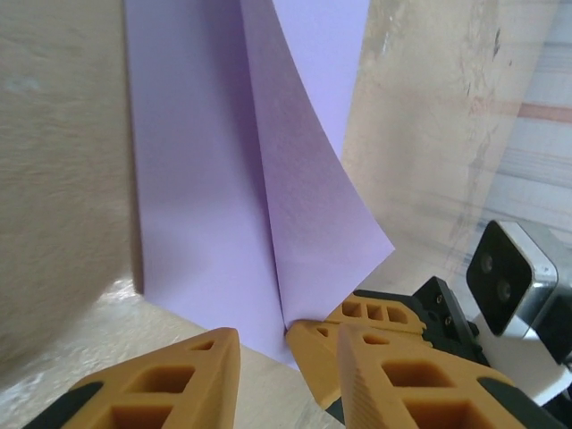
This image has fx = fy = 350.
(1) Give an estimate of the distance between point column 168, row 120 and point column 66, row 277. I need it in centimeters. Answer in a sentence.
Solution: The distance separating point column 168, row 120 and point column 66, row 277 is roughly 5 centimeters.
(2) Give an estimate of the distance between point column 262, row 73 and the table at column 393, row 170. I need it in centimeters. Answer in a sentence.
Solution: The distance separating point column 262, row 73 and the table at column 393, row 170 is roughly 15 centimeters.
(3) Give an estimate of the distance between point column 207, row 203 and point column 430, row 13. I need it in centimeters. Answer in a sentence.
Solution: The distance separating point column 207, row 203 and point column 430, row 13 is roughly 18 centimeters.
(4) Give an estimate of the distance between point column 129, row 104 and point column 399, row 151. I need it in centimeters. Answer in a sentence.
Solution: The distance separating point column 129, row 104 and point column 399, row 151 is roughly 18 centimeters.
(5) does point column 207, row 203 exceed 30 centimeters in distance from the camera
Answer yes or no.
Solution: No
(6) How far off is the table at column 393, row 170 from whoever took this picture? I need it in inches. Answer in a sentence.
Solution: The table at column 393, row 170 appears at a camera distance of 9 inches.
